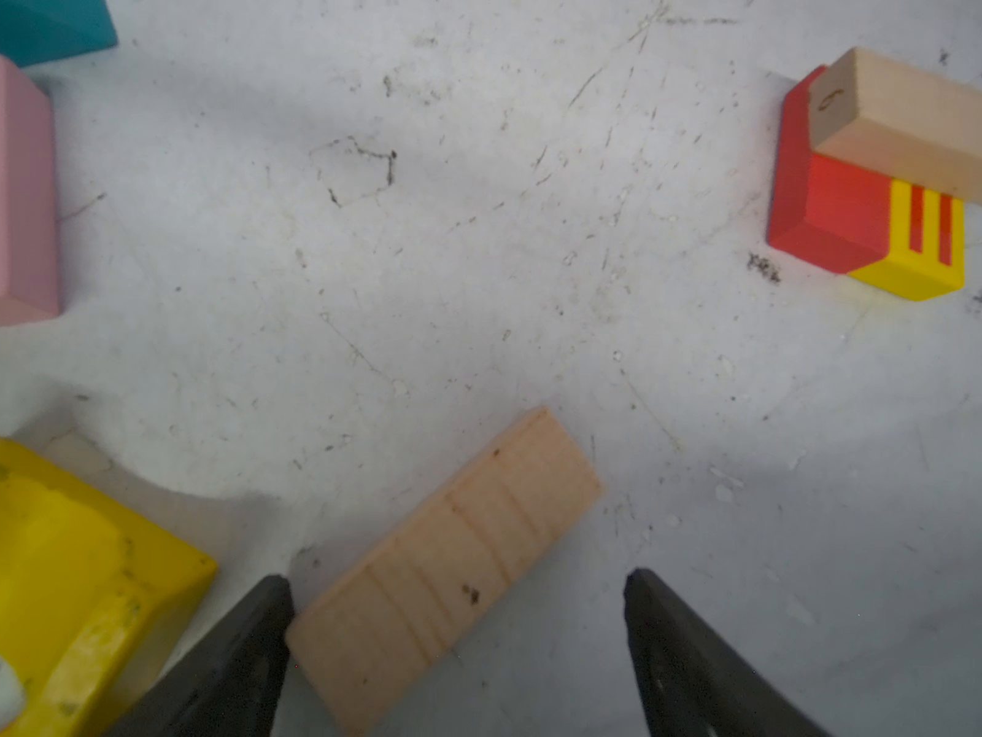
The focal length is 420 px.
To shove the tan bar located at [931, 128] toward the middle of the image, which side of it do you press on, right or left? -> right
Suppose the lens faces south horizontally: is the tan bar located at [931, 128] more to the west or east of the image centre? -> west
